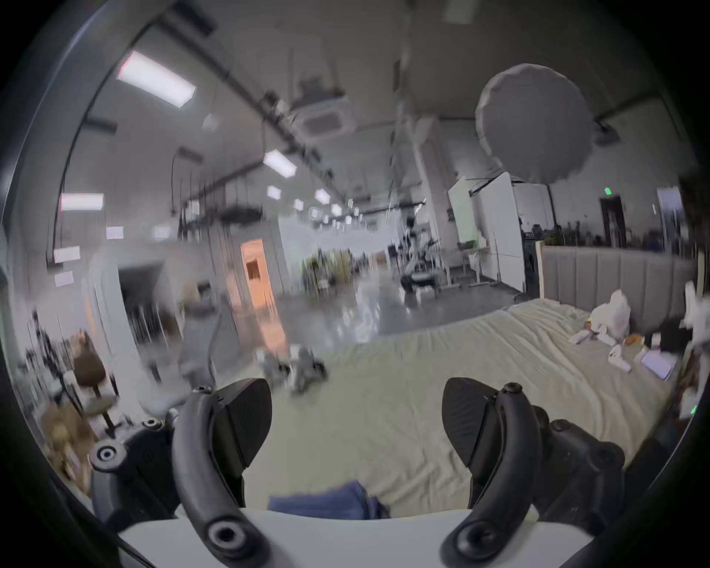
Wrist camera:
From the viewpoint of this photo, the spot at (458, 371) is 73.0 cm away.
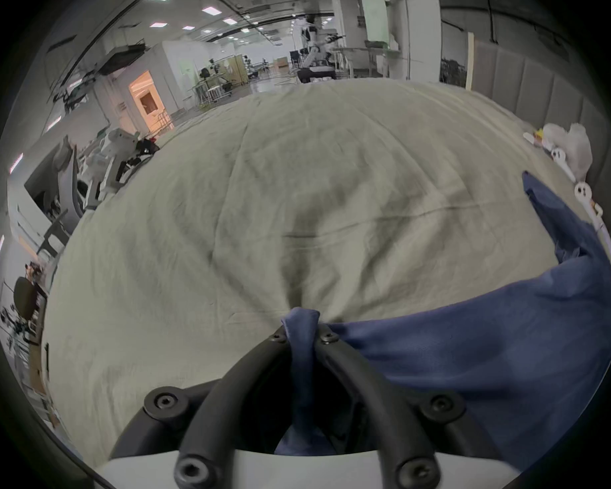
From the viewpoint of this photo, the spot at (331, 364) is 7.0 cm away.
